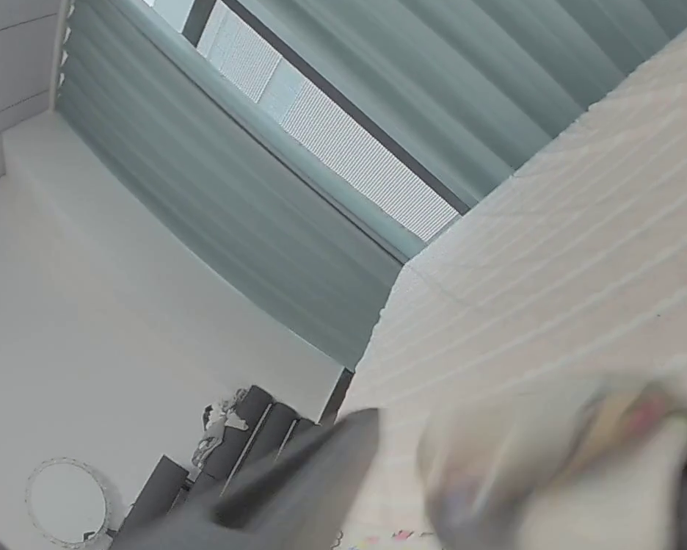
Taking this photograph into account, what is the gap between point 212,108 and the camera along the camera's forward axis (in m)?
1.83

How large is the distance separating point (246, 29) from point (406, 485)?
1.87 meters

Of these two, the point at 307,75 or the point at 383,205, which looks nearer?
the point at 307,75

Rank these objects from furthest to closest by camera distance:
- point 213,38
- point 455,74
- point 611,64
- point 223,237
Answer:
1. point 223,237
2. point 213,38
3. point 455,74
4. point 611,64

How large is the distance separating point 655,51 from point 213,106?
1945 mm

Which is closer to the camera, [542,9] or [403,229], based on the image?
[542,9]

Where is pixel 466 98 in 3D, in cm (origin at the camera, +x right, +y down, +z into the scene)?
(43.4, -66.3, 127.4)

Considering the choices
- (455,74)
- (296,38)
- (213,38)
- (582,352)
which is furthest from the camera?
(213,38)

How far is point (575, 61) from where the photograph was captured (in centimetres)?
99.2

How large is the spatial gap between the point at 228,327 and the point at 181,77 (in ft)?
4.97

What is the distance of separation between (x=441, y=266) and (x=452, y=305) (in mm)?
278

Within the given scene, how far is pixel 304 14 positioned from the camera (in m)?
1.36

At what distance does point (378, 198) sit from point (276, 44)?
2.824 feet

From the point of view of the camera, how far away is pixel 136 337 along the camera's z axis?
2.42 meters

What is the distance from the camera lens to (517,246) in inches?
29.36

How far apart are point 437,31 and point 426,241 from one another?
1.00m

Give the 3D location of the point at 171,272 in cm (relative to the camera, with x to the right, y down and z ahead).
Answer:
(-113.2, 0.7, 254.8)

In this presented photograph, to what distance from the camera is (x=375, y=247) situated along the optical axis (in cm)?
192.0

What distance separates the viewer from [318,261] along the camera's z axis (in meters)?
2.18

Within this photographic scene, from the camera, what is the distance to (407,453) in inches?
24.53

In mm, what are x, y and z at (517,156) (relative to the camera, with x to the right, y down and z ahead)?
(665, -459, 1325)

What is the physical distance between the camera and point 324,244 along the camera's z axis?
6.811 feet

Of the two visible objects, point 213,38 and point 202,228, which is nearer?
point 213,38
